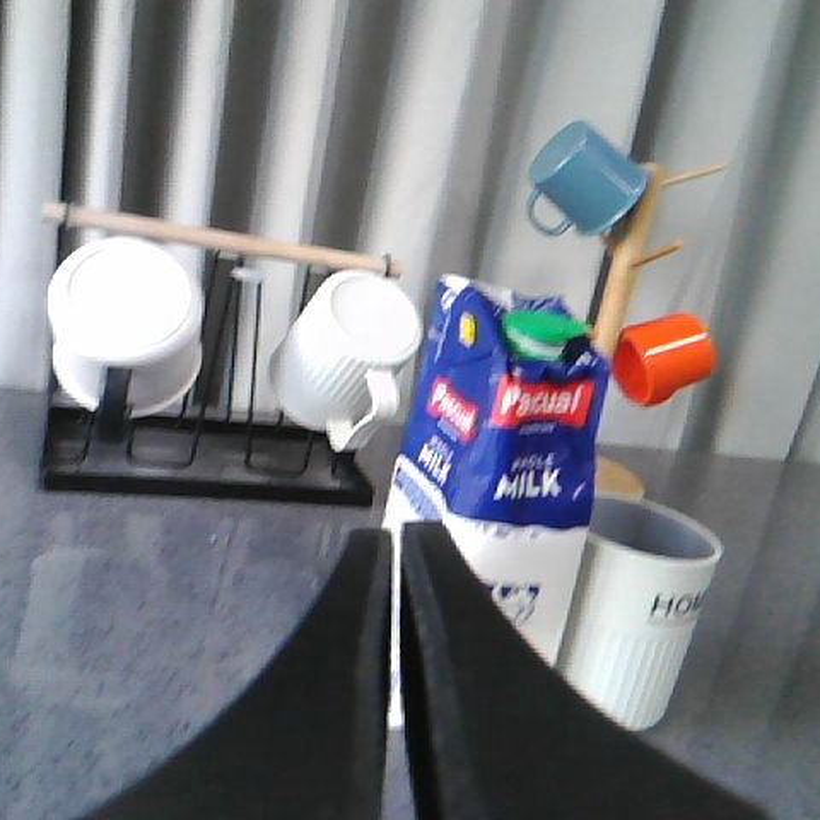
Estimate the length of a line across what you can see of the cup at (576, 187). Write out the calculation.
Physical size ≈ 8.2 cm
Edge pixels: (537, 156), (617, 219)
Apparent size = sqrt((617 - 537)^2 + (219 - 156)^2) = 102 px
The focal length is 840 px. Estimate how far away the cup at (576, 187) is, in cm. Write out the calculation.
Depth = focal length * physical size / apparent size = 840 * 8.2 / 102 = 67.5 cm
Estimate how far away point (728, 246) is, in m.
0.874
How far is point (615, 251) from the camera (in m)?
0.721
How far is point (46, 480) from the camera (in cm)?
52.6
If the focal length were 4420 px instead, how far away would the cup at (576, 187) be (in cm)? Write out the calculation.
Depth = focal length * physical size / apparent size = 4420 * 8.2 / 102 = 355.3 cm
